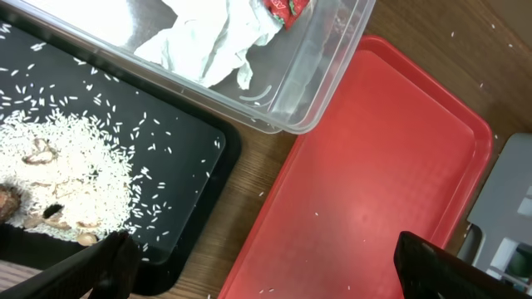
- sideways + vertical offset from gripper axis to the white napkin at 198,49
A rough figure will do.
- Left: 6 cm and up: 5 cm.
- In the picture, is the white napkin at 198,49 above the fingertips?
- Yes.
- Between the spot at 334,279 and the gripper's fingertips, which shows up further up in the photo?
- The gripper's fingertips.
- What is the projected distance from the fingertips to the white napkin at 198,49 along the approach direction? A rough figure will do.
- 19 cm.
